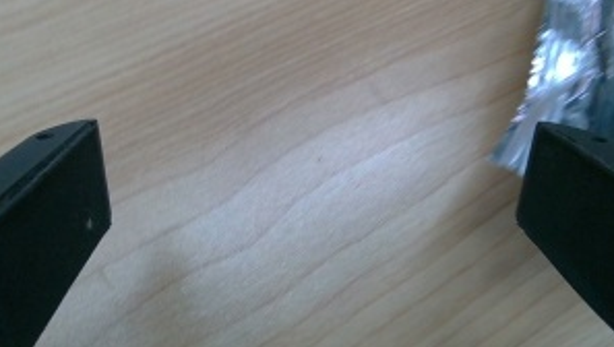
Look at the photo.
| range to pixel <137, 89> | 0.15 m |
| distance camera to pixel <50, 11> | 0.16 m |
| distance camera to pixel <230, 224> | 0.14 m |
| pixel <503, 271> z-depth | 0.14 m |
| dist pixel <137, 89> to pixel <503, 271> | 0.13 m |
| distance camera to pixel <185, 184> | 0.14 m |
